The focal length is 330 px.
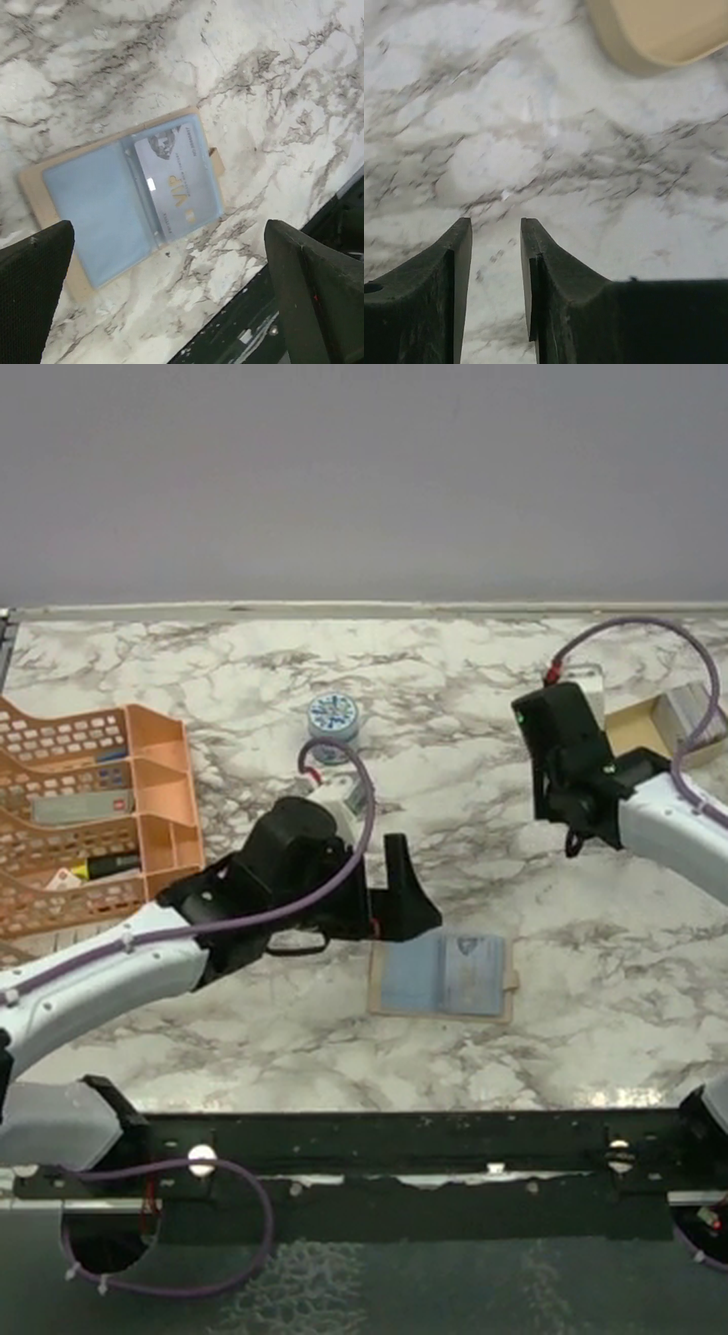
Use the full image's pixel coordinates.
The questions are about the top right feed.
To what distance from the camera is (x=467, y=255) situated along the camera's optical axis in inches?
5.09

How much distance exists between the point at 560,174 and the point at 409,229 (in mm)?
118

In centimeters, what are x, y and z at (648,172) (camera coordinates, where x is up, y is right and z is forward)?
(0.7, 8.0, 26.7)

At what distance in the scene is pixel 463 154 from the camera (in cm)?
23.3

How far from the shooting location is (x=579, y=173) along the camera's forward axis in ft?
0.834

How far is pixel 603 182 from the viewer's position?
25.9 cm

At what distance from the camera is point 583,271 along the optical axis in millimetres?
87

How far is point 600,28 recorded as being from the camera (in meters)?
0.231

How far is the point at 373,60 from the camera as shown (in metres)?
0.212

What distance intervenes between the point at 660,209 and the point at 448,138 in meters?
0.175

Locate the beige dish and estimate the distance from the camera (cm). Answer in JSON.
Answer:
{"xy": [673, 31], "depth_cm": 25.5}

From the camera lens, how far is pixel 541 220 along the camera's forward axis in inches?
9.91

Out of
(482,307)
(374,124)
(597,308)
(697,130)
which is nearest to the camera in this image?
(597,308)

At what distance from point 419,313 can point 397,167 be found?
7.24 inches

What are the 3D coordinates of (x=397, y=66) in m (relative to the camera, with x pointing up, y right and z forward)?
(0.080, -0.102, 0.216)

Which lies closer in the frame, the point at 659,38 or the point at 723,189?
the point at 659,38

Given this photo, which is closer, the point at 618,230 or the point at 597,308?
the point at 597,308

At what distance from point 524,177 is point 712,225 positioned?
0.535 feet
